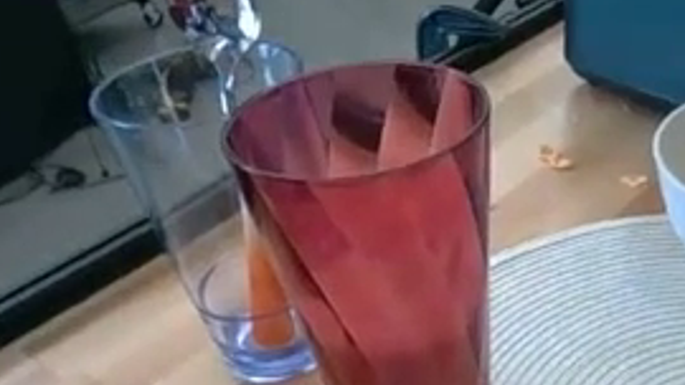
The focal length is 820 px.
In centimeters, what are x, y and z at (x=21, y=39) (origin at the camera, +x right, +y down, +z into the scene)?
(-88.2, -42.2, 268.9)

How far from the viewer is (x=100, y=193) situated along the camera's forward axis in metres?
2.510

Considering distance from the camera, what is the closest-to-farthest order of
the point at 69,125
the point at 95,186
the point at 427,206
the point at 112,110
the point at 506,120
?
the point at 427,206 → the point at 112,110 → the point at 506,120 → the point at 95,186 → the point at 69,125

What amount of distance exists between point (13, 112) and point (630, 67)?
7.823 ft

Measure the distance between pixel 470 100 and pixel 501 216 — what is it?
0.733 ft

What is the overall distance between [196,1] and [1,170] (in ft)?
8.006

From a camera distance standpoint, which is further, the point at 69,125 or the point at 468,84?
the point at 69,125

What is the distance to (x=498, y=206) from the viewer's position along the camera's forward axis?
1.683ft

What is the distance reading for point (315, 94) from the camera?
0.321 meters

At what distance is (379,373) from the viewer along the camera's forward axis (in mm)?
299

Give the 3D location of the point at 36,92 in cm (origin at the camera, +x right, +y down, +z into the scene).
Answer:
(-86.7, -27.9, 274.3)

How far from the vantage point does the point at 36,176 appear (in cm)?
265.9

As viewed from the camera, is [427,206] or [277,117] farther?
[277,117]

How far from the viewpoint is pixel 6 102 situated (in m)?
2.655

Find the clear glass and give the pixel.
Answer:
(199, 211)

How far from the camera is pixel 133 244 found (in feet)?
1.714

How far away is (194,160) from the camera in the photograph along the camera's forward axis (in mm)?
348

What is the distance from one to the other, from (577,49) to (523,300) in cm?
25.0
